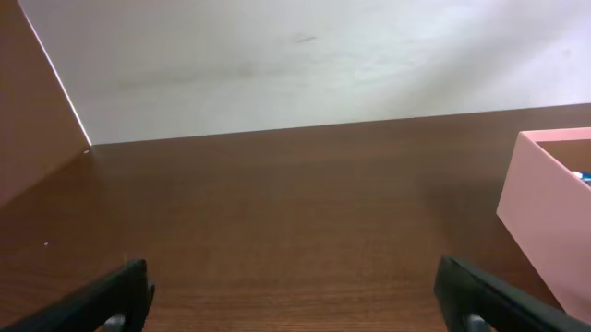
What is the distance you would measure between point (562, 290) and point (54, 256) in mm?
535

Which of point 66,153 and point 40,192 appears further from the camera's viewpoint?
point 66,153

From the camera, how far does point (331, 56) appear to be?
552mm

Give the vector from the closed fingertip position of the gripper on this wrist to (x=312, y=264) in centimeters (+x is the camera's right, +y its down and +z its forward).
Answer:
(1.8, 6.7, 21.5)

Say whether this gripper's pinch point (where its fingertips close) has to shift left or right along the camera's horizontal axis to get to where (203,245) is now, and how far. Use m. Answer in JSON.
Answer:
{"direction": "left", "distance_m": 0.109}

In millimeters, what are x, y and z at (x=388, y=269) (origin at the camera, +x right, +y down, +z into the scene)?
(90, 101, 293)

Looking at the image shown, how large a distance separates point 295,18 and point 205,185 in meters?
0.328

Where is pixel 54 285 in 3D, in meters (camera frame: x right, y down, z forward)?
(-0.266, 0.131, 0.327)

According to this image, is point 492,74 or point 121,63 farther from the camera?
point 121,63

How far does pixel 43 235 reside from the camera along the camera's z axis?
16.07 inches

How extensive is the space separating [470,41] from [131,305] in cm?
62.0

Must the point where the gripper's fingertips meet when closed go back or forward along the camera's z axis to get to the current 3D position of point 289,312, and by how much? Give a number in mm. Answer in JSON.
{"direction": "forward", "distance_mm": 171}

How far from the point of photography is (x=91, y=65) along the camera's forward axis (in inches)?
23.51

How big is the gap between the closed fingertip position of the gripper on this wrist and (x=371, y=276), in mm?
219

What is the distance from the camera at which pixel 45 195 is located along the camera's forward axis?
1.672 feet

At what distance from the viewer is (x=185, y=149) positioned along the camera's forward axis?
1.959ft

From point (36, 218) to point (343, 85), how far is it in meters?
0.554

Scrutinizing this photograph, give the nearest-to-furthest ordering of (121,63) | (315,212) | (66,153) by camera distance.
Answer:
(315,212)
(121,63)
(66,153)

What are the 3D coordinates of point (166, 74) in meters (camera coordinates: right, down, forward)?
(-0.258, -0.184, 0.593)

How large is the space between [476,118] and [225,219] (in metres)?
0.489

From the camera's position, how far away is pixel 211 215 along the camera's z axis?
403mm

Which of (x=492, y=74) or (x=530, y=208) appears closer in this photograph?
(x=530, y=208)

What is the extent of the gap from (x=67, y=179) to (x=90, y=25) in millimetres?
293

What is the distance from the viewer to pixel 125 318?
0.082 metres

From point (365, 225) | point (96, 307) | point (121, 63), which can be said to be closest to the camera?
point (96, 307)

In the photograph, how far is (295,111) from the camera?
0.612 metres

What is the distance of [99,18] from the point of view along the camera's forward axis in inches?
21.79
